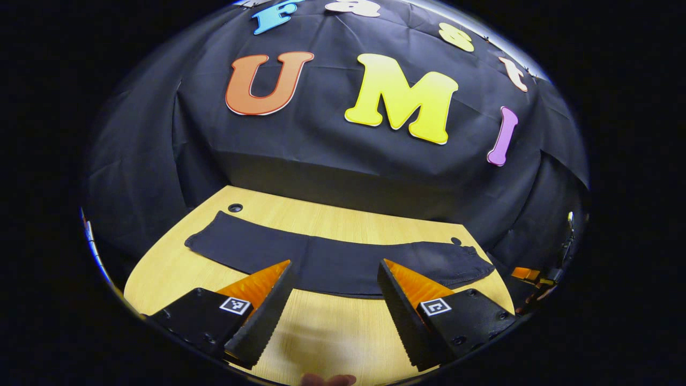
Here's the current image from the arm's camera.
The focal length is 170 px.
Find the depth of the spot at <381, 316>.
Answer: The depth of the spot at <381, 316> is 26.3 centimetres.
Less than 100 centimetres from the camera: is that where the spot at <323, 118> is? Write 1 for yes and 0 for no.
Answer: 1
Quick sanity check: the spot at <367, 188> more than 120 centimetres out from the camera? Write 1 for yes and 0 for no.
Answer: 0
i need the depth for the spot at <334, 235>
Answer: Looking through the camera, the spot at <334, 235> is about 49.3 centimetres away.
